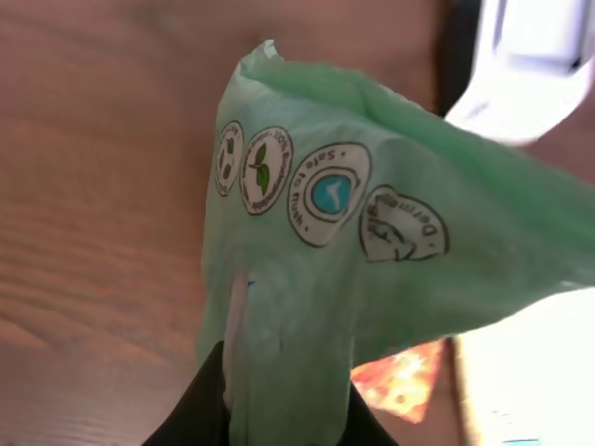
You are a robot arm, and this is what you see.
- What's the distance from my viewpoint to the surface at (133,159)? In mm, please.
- From the lens, the surface at (133,159) is about 266 mm away.
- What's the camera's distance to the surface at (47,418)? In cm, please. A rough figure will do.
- In this image, the depth of the surface at (47,418) is roughly 22 cm.
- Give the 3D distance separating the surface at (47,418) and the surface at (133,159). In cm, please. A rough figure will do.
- The Euclidean distance from the surface at (47,418) to the surface at (133,159) measures 17 cm.
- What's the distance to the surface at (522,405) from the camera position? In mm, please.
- Along the camera's viewing axis, the surface at (522,405) is 255 mm out.
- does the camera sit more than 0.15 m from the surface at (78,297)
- yes
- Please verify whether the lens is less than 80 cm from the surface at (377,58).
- yes
